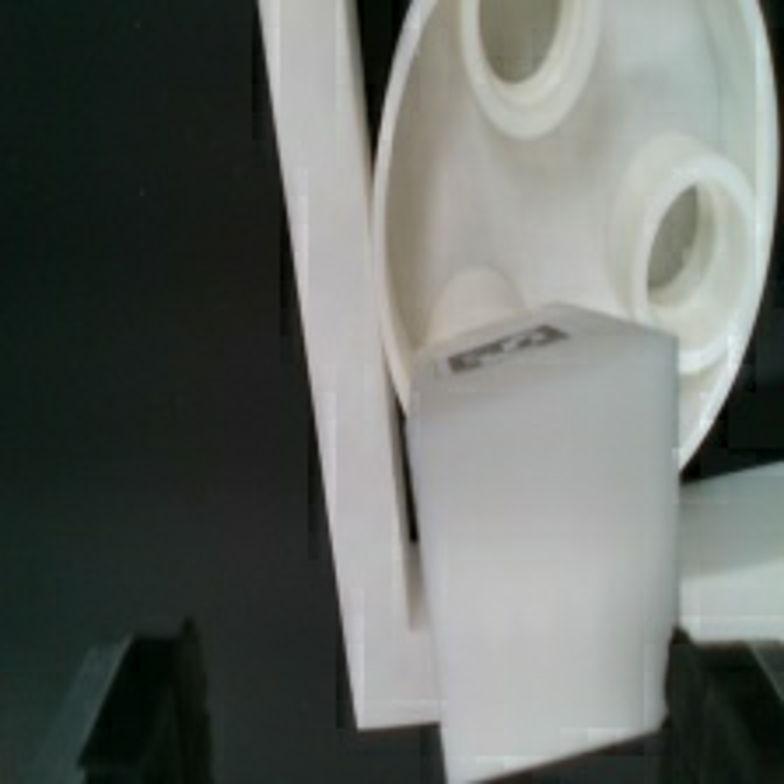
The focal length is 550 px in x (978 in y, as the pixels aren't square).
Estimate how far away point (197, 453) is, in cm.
18.7
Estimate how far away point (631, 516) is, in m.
0.077
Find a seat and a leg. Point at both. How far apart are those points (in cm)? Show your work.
Seat: pixel (579, 176), depth ≈ 16.3 cm
Leg: pixel (544, 491), depth ≈ 7.6 cm
Gap across the image ≈ 5.4 cm
Depth gap = 16.3 - 7.6 = 8.7 cm
Distance = sqrt(gap across the image^2 + depth gap^2) = sqrt(5.4^2 + 8.7^2) = 10.2 cm
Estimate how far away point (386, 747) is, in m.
0.211
